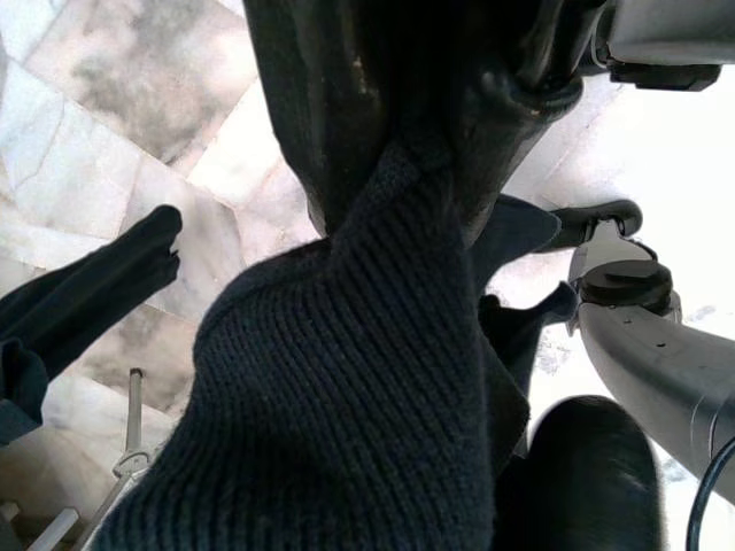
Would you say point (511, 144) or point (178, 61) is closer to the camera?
point (511, 144)

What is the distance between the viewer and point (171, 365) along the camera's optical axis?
100.5 centimetres

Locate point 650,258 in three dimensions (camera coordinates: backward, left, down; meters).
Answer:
(-0.471, -0.297, -0.026)

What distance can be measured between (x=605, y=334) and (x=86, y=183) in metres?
0.93

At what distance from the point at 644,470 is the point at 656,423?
267mm

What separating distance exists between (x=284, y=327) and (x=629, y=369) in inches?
13.24

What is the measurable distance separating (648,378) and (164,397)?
39.93 inches

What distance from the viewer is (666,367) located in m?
0.29

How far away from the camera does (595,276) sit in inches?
16.70

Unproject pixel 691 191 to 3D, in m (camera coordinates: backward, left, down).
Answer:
(-0.658, -0.477, -0.136)

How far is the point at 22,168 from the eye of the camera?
2.938 ft

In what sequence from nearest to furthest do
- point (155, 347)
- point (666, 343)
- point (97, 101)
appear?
point (666, 343) < point (97, 101) < point (155, 347)

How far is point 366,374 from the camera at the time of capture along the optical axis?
55 mm

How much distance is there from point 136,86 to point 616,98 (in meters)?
0.77

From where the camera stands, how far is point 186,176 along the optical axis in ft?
2.70

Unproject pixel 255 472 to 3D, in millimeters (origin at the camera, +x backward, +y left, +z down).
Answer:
(-54, 13, 22)

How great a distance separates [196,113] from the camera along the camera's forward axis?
0.78 metres

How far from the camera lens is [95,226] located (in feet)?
2.99

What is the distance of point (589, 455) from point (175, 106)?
861 mm

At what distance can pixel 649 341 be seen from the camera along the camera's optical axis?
12.78 inches

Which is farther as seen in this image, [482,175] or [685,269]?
[685,269]

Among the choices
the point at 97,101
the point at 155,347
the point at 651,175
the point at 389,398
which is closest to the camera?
the point at 389,398

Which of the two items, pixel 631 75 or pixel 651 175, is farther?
pixel 651 175
